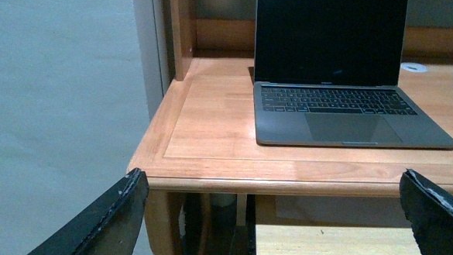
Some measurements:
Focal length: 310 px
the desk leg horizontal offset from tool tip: left 123mm
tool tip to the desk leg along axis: 230mm
